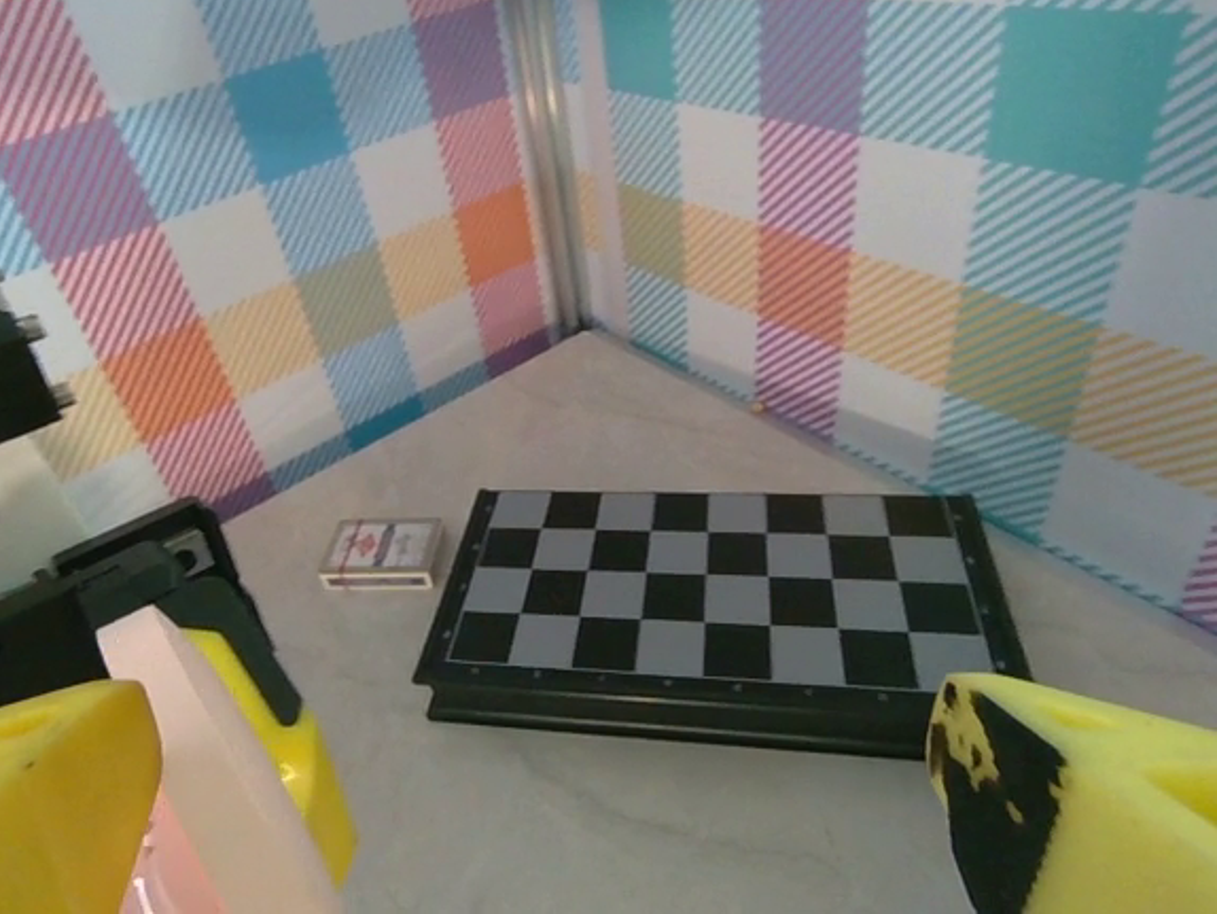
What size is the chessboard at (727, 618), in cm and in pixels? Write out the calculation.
Physical size ≈ 35.2 cm
Edges: (440, 606), (1014, 630)
Size in the image = sqrt((1014 - 440)^2 + (630 - 606)^2) = 575 px
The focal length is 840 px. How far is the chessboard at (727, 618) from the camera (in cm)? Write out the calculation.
Depth = focal length * physical size / size in the image = 840 * 35.2 / 575 = 51.4 cm
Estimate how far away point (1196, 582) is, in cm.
51.8
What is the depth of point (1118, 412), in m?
0.51
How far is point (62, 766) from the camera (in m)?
0.08
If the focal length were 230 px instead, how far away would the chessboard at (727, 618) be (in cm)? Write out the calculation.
Depth = focal length * physical size / size in the image = 230 * 35.2 / 575 = 14.1 cm
